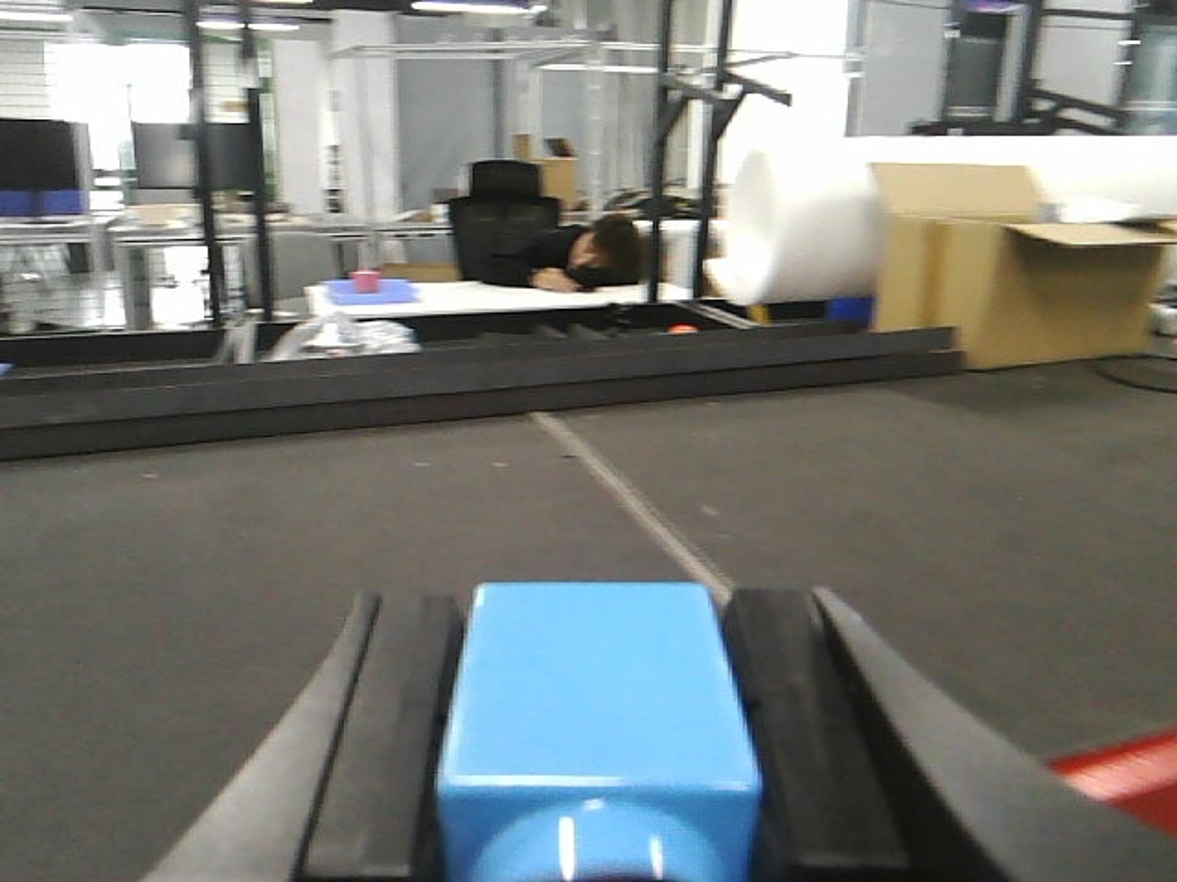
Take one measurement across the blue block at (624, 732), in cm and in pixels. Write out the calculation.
Actual span ≈ 2.8 cm
Endpoints: (445, 732), (747, 732)
Span in pixels = 747 - 445 = 302 px
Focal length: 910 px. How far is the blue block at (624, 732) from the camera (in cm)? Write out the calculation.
Distance = focal length * actual span / span in pixels = 910 * 2.8 / 302 = 8.4 cm
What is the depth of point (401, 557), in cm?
83.5
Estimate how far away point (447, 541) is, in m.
0.867
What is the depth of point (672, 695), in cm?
9.0
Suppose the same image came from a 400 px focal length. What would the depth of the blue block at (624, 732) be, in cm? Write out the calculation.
Distance = focal length * actual span / span in pixels = 400 * 2.8 / 302 = 3.7 cm
